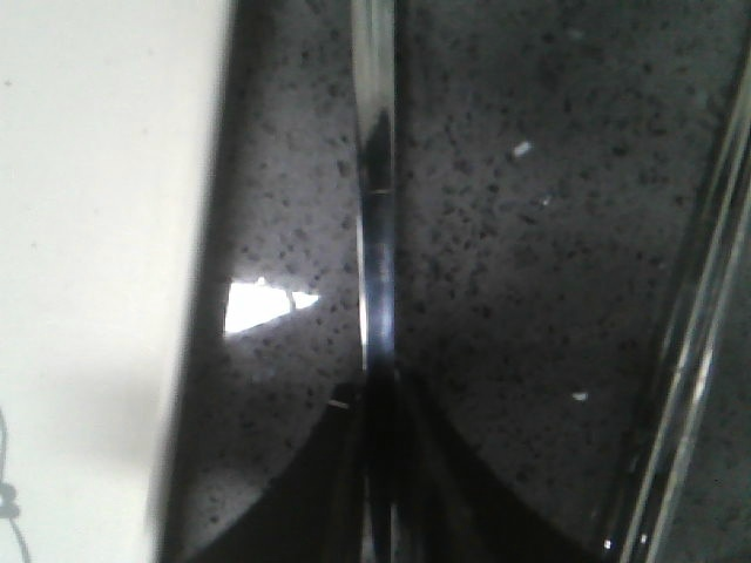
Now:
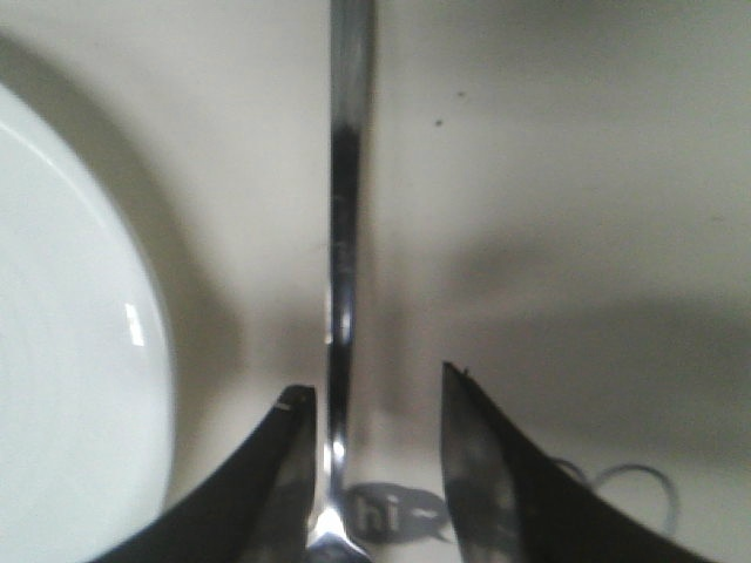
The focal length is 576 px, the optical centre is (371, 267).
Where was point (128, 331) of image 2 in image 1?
out of view
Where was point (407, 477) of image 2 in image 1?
out of view
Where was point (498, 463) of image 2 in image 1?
on the gripper
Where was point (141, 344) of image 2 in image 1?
out of view
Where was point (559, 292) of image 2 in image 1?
out of view
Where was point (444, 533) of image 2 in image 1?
out of view
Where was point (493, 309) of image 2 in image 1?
out of view
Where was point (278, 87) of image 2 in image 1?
out of view
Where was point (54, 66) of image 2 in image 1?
out of view
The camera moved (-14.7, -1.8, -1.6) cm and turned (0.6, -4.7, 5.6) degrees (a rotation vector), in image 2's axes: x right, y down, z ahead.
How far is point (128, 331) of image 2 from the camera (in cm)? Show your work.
In image 1: out of view, so can't triangulate
Depth ~ 14.7 cm
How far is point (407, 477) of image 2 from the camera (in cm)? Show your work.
In image 1: out of view, so can't triangulate
Depth ~ 15.6 cm
